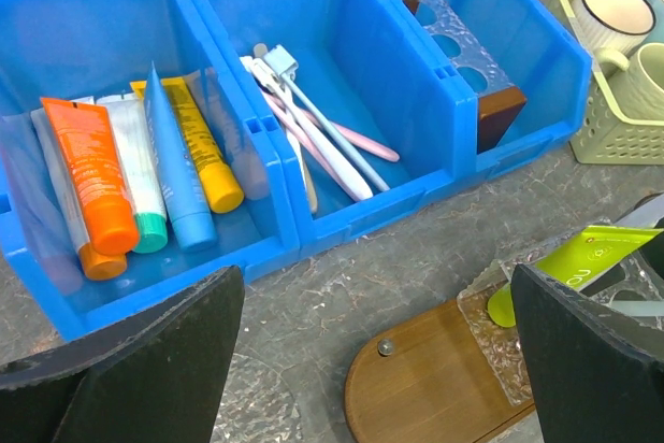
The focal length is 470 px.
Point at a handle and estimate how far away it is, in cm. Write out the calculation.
Position in the image: (608, 56)
Endpoints: (595, 52), (629, 63)
Span in pixels = √((629 − 595)² + (63 − 52)²) = 36 px
Real span ≈ 3.6 cm
Depth = focal length × real span ÷ span in pixels = 470 × 3.6 ÷ 36 = 47.0 cm
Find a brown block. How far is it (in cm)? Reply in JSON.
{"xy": [501, 105], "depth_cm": 40.8}
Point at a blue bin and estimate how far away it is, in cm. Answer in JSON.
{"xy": [61, 36], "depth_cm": 34.2}
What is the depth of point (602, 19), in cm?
48.3
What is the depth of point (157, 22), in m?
0.373
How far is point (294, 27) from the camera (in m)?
0.459
